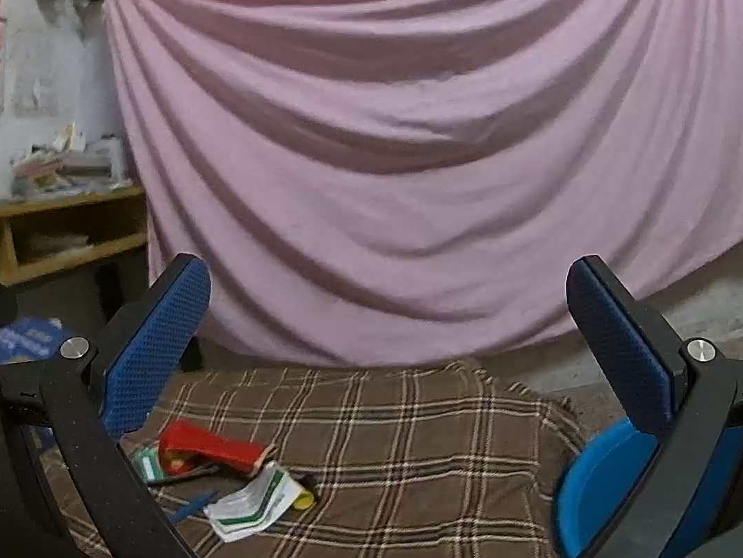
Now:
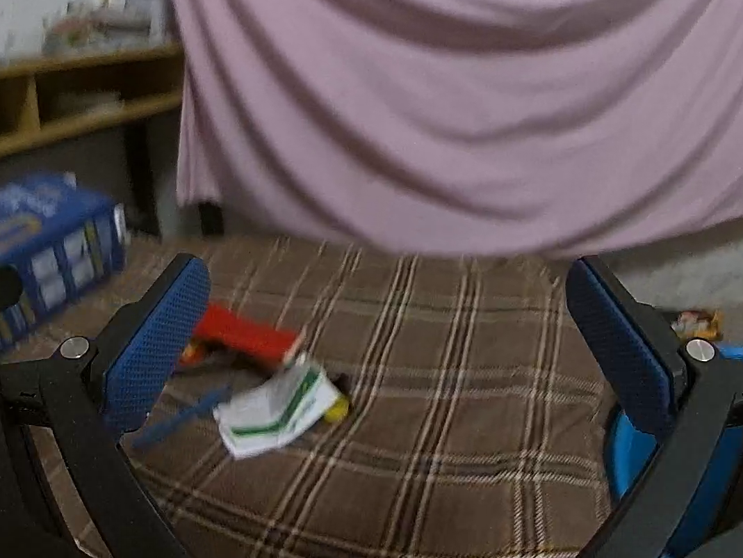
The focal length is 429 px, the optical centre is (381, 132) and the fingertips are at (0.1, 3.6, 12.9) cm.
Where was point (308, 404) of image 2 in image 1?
[278, 498]
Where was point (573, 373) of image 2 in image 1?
[507, 454]
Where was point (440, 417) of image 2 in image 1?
[390, 500]
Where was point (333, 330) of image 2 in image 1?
[297, 441]
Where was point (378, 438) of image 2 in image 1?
[340, 520]
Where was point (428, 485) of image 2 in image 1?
[381, 551]
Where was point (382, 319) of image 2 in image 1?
[337, 428]
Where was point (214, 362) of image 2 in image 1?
[200, 472]
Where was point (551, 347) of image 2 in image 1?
[484, 435]
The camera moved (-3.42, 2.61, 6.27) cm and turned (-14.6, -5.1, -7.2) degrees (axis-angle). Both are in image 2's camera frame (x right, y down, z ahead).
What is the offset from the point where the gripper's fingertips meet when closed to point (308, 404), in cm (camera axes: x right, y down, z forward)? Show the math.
In image 1: (278, 498)
Lens distortion: too large to triangulate
Estimated depth ~ 19.9 cm
Right of the camera ~ -4.0 cm
Down from the camera ~ 15.0 cm
From the fingertips = (right, down, depth) - fingertips = (-4.0, 15.0, 19.9) - (0.1, 3.6, 12.9) = (-4.1, 11.4, 7.0) cm
Between the fingers? no
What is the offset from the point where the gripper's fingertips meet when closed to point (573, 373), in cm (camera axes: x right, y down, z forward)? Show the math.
In image 1: (507, 454)
Lens distortion: too large to triangulate
Estimated depth ~ 22.9 cm
Right of the camera ~ 12.7 cm
Down from the camera ~ 15.9 cm
From the fingertips = (right, down, depth) - fingertips = (12.7, 15.9, 22.9) - (0.1, 3.6, 12.9) = (12.6, 12.3, 10.0) cm
Between the fingers? no
